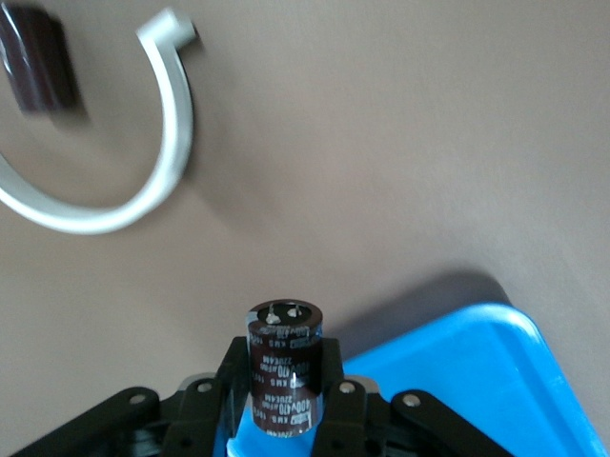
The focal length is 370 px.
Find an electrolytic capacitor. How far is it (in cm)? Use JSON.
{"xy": [282, 380], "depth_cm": 13.5}
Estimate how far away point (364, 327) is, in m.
0.288
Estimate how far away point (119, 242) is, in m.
0.284
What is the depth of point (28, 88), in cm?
22.3
